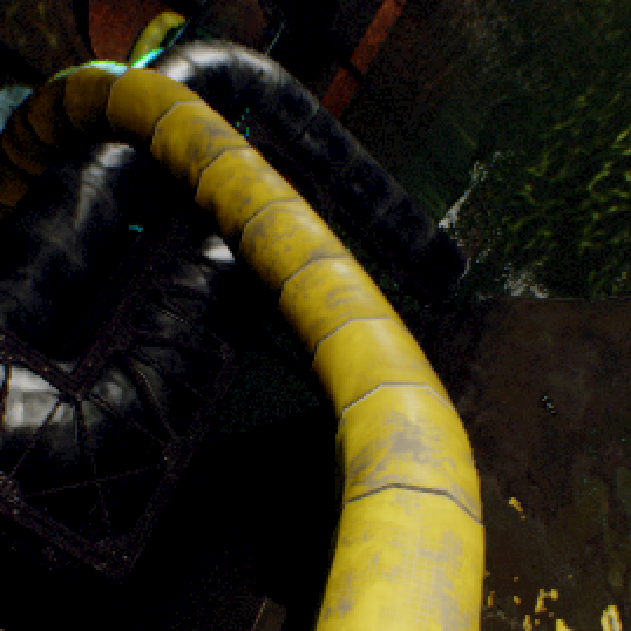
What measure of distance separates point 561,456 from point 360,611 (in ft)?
4.57

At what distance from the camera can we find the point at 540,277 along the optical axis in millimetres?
13778

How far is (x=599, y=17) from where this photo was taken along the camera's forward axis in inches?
769

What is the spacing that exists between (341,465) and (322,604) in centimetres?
56

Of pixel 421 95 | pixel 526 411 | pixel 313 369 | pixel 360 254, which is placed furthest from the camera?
pixel 421 95

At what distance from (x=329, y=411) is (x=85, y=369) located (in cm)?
143

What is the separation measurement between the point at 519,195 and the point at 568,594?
47.4 ft

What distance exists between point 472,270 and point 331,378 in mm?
4937

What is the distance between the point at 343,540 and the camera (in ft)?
6.27

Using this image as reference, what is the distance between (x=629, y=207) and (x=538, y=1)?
6027mm

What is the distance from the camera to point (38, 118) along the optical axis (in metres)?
4.85

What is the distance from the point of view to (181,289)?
392 centimetres

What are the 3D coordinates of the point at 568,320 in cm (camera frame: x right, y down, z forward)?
(107, 5, 327)

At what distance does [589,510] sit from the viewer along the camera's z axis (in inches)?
102

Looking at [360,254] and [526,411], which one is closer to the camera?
[526,411]

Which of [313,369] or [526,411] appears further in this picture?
[526,411]

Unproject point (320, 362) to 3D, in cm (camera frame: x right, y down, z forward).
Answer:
(1, 19, 276)

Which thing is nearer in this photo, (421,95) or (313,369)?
(313,369)

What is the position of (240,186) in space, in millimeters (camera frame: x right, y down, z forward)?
(-352, -563, 3584)

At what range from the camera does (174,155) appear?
390cm

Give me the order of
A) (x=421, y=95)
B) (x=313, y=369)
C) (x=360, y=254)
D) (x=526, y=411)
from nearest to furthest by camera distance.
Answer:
(x=313, y=369) < (x=526, y=411) < (x=360, y=254) < (x=421, y=95)

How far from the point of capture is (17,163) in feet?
17.2

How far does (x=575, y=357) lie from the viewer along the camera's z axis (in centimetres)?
311
